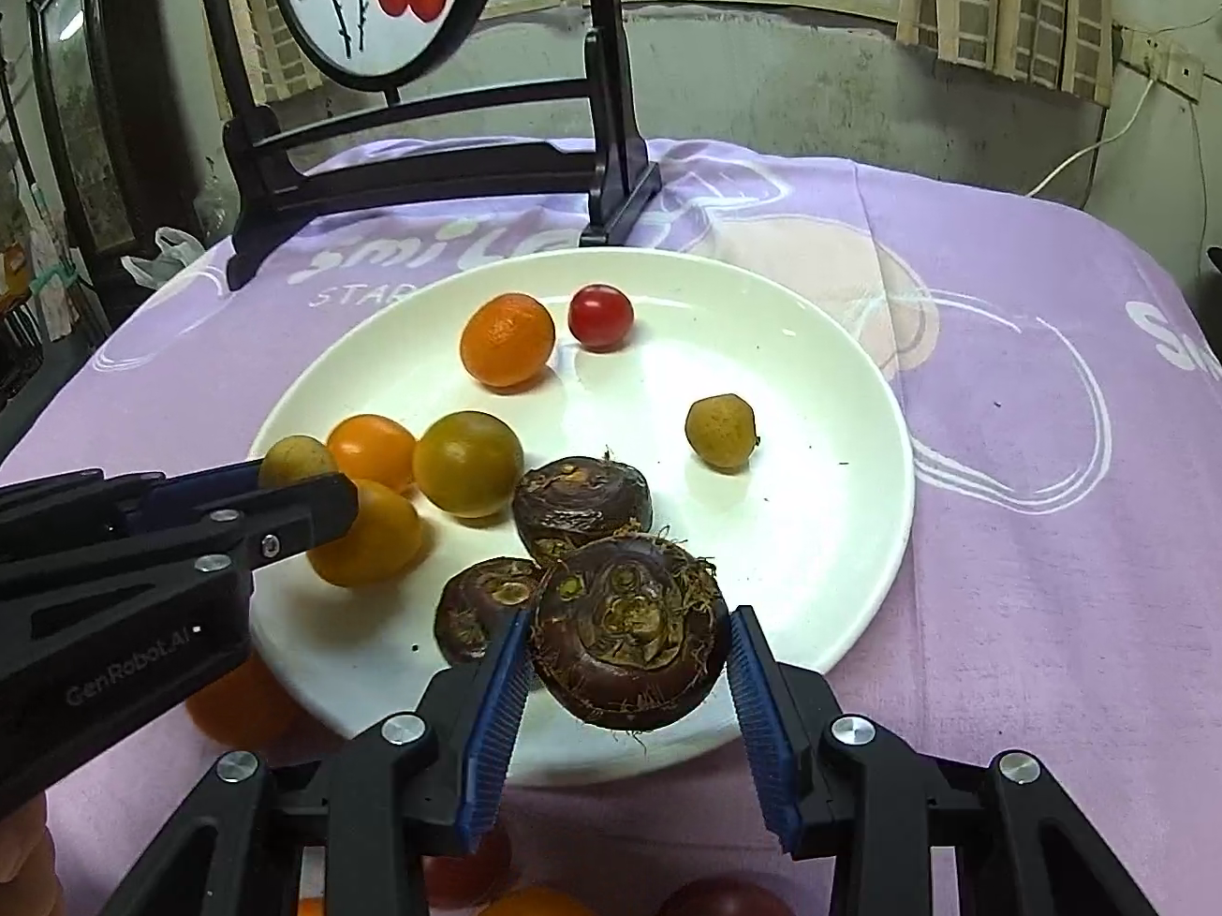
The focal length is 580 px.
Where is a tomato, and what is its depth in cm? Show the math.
Pixel: (598, 320)
Endpoints: (567, 317), (634, 317)
Span in the image = 634 - 567 = 67 px
Physical span ≈ 3.1 cm
Depth = focal length · physical span / span in the image = 580 · 3.1 / 67 = 26.8 cm
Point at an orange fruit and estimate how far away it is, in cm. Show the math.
Pixel: (510, 333)
Endpoints: (473, 376), (543, 305)
Span in the image = √((543 - 473)² + (376 - 305)²) = 100 px
Physical span ≈ 4.4 cm
Depth = focal length · physical span / span in the image = 580 · 4.4 / 100 = 25.5 cm
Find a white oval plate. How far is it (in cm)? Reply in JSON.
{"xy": [806, 537], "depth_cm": 19.2}
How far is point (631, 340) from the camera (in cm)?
27.4
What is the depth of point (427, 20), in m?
0.265
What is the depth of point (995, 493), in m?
0.194
